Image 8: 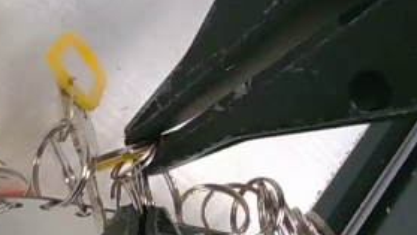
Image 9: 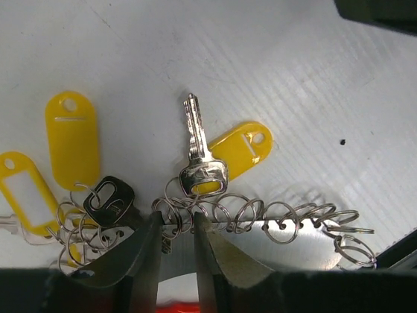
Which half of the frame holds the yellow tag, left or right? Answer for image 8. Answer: left
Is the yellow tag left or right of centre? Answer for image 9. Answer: left
